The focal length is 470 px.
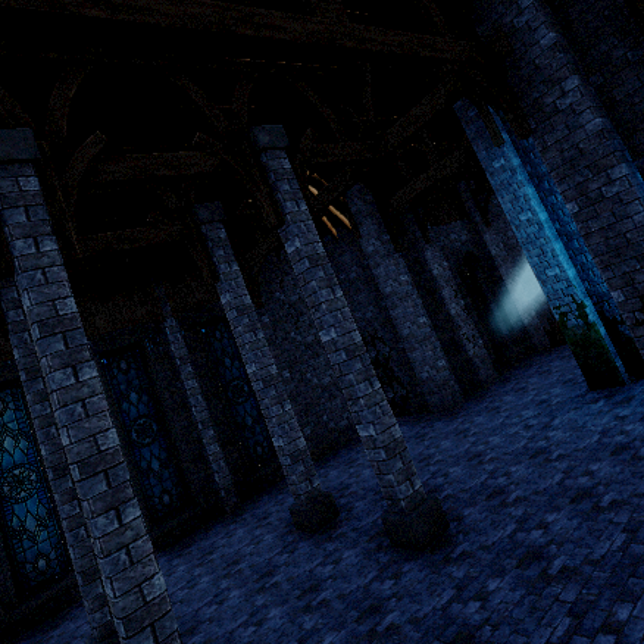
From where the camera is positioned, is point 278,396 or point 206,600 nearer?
point 206,600

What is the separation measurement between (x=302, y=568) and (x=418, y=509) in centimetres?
246

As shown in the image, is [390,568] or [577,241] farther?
[577,241]

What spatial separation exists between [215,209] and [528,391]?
9.93m

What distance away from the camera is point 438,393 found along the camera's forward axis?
15.2 m

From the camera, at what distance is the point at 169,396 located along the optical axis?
1400 cm

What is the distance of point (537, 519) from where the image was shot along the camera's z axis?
22.9 feet

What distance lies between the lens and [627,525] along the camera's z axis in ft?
19.8

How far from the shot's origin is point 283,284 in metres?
16.8

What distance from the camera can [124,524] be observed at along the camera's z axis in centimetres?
542

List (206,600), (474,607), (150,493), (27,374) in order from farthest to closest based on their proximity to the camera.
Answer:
(150,493) → (206,600) → (27,374) → (474,607)

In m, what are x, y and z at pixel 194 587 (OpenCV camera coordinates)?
(-2.45, 5.03, 9.75)

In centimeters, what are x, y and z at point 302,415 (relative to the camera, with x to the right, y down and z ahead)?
(-65, 296, 1589)

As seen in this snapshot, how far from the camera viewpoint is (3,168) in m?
5.54

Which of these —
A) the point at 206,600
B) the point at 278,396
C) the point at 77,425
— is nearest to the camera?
the point at 77,425

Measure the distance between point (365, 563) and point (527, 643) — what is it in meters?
3.23

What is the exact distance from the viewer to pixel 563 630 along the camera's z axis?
491cm

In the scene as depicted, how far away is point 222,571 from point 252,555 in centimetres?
62

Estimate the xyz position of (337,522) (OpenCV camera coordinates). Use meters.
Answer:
(0.31, 3.94, 9.97)

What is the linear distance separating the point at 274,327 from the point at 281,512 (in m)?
6.06

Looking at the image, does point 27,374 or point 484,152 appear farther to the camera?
point 484,152

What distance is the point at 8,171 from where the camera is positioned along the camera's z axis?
555 centimetres

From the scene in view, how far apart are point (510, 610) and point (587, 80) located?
7390 millimetres
